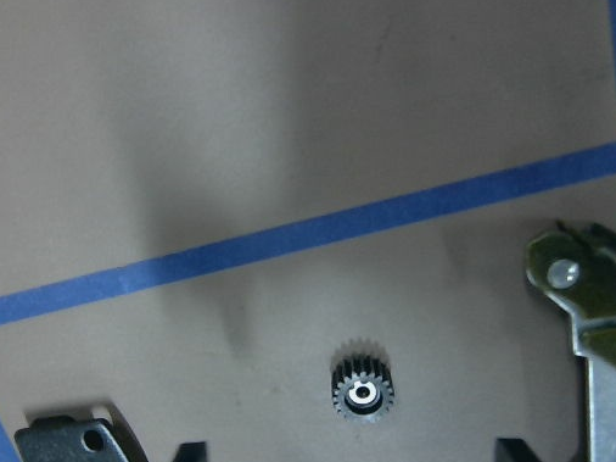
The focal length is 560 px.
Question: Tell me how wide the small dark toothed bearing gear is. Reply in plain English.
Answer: roughly 2.1cm

